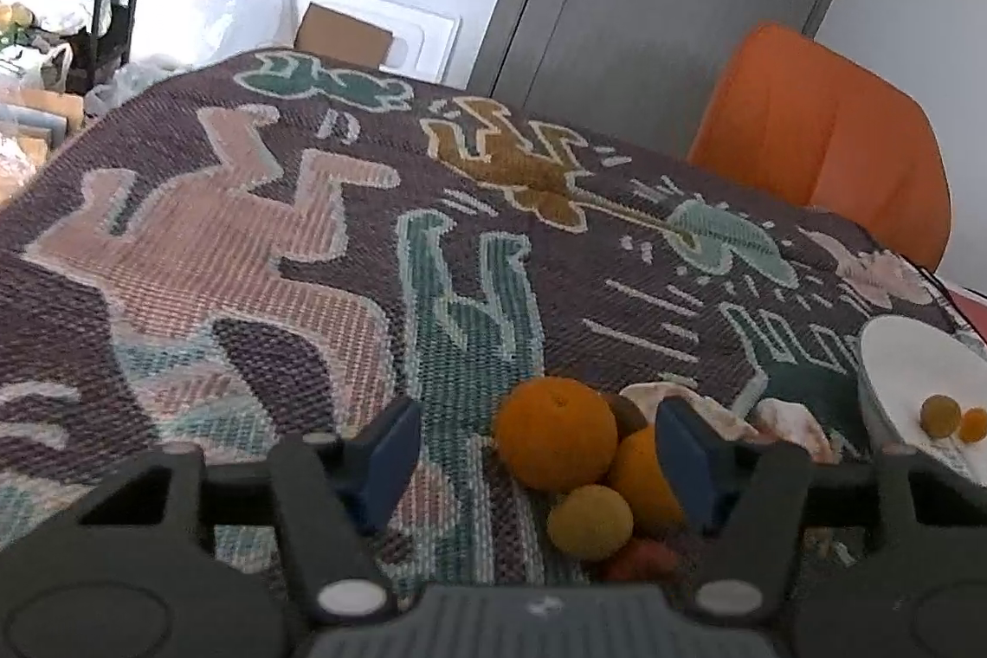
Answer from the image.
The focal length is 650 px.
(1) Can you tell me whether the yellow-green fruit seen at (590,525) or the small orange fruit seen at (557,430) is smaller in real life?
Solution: the yellow-green fruit
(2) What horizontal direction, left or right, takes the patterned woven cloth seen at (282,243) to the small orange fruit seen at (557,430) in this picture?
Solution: right
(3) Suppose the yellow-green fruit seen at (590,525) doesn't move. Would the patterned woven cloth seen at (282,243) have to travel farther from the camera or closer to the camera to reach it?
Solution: closer
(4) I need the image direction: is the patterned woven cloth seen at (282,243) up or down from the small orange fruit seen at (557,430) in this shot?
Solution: up
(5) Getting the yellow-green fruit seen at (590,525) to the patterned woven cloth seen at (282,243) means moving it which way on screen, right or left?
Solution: left
